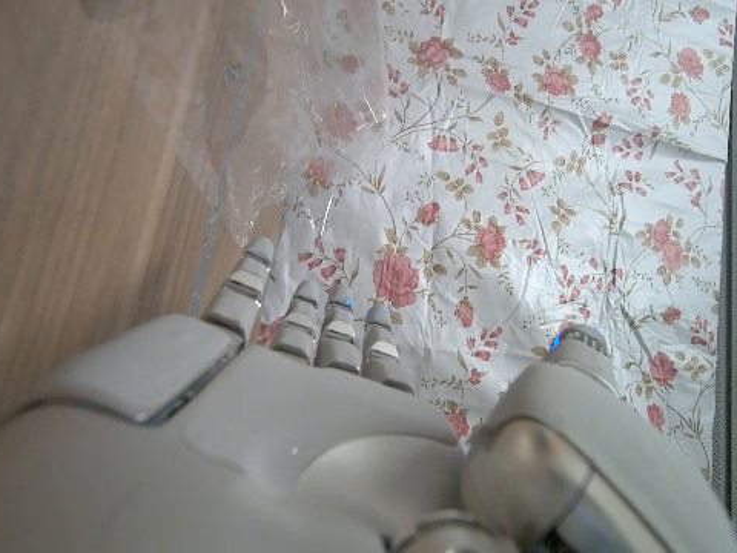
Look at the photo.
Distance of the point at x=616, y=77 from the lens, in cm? ~67.6 cm
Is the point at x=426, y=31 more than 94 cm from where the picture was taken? nope
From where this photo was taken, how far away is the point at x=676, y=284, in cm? ~65.0 cm
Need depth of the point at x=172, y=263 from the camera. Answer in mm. ~211 mm
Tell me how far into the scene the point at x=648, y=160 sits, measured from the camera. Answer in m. ~0.675 m
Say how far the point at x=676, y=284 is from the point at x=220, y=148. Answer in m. ~0.818 m
